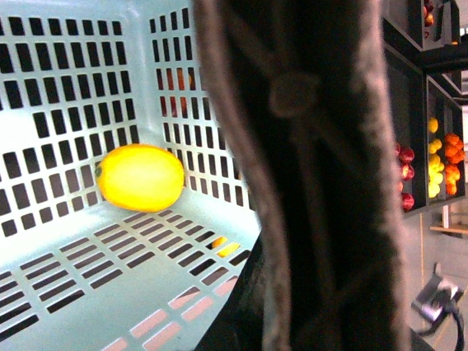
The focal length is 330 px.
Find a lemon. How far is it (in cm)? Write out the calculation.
Position in the image: (141, 178)
Endpoints: (96, 177), (184, 177)
Span in pixels = 184 - 96 = 88 px
Physical span: about 8.1 cm
Distance from the camera = focal length * physical span / span in pixels = 330 * 8.1 / 88 = 30.4 cm
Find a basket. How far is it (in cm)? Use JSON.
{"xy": [65, 5], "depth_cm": 27.4}
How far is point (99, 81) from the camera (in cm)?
30.6
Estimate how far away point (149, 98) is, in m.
0.333
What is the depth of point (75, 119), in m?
0.294
